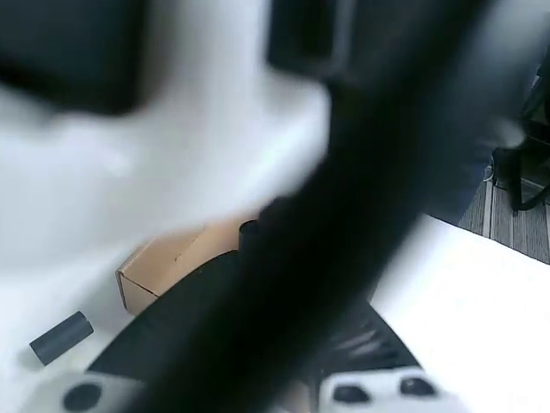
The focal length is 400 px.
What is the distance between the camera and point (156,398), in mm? 76mm.
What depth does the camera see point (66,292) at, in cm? 29.7cm.
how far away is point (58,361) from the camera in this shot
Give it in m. 0.264m.
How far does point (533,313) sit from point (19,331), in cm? 40.6cm.
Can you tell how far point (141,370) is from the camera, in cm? 8.2cm.
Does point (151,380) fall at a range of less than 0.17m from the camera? Yes.
